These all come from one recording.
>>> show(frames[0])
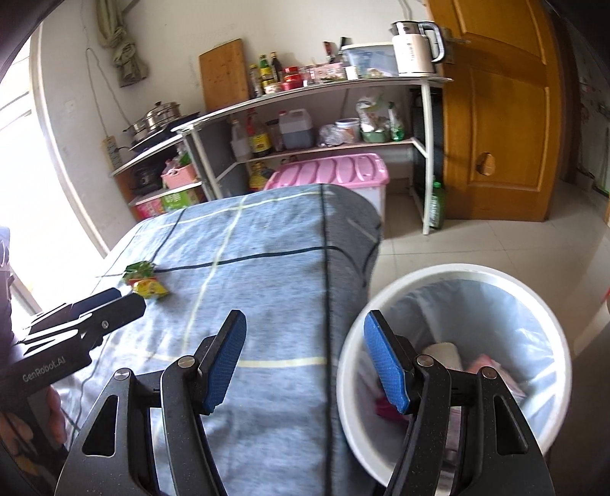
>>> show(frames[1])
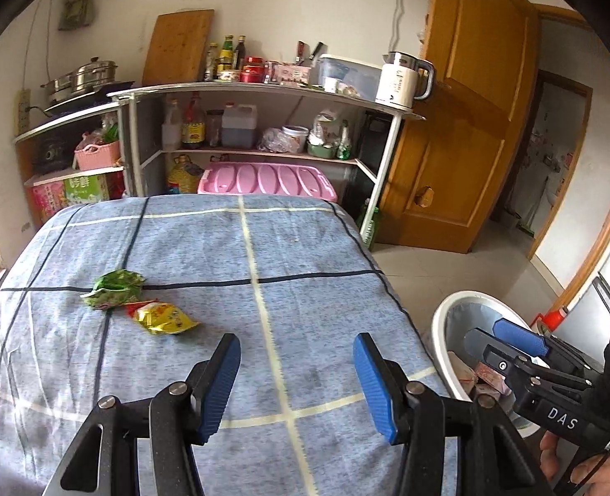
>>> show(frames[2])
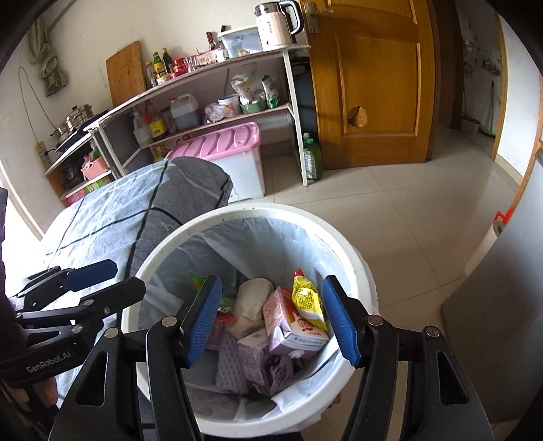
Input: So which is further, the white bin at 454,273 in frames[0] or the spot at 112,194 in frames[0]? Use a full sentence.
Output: Of the pair the white bin at 454,273 in frames[0] and the spot at 112,194 in frames[0], the one farther out is the spot at 112,194 in frames[0].
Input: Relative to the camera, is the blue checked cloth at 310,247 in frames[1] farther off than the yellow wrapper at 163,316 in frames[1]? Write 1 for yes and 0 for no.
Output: 1
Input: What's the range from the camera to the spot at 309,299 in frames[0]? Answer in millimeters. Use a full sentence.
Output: Relative to the camera, the spot at 309,299 in frames[0] sits at a depth of 237 millimetres.
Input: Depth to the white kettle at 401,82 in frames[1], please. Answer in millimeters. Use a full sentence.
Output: The white kettle at 401,82 in frames[1] sits 739 millimetres from the camera.
